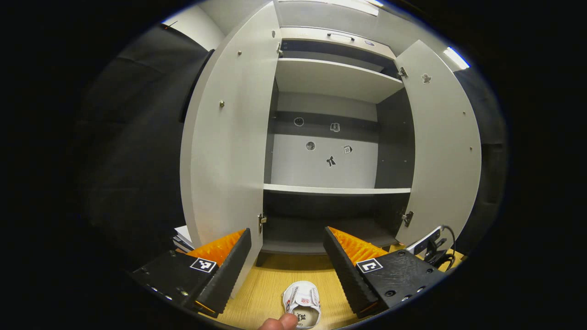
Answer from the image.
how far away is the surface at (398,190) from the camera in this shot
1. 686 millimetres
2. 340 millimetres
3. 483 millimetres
2. 340 millimetres
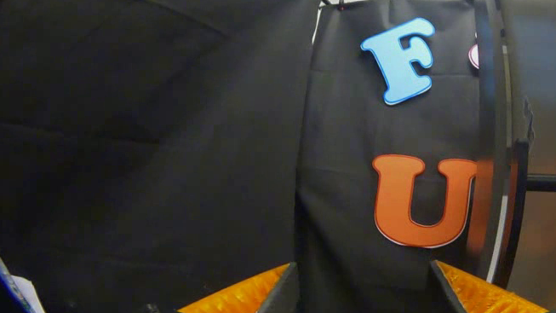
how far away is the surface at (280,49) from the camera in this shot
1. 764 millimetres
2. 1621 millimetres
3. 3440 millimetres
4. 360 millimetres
1. 764 millimetres
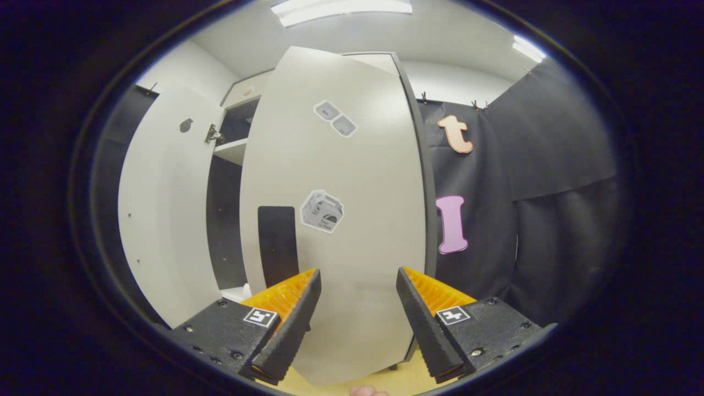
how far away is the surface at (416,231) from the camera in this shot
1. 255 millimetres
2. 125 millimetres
1. 255 millimetres
